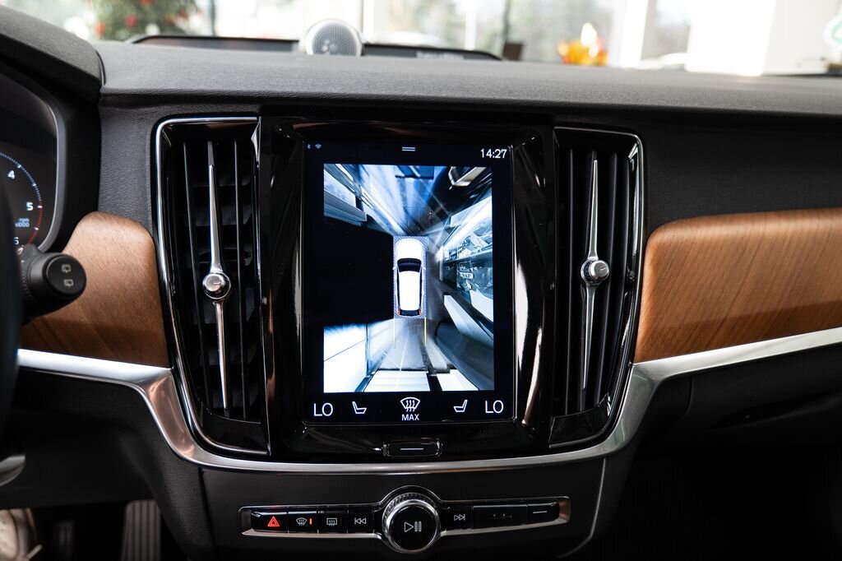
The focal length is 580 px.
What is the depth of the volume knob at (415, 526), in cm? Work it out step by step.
Opposite edges: (410, 493), (410, 553)
Actual size ≈ 3.8 cm
Size in the image = 553 - 493 = 60 px
Depth = focal length × actual size / size in the image = 580 × 3.8 / 60 = 36.7 cm
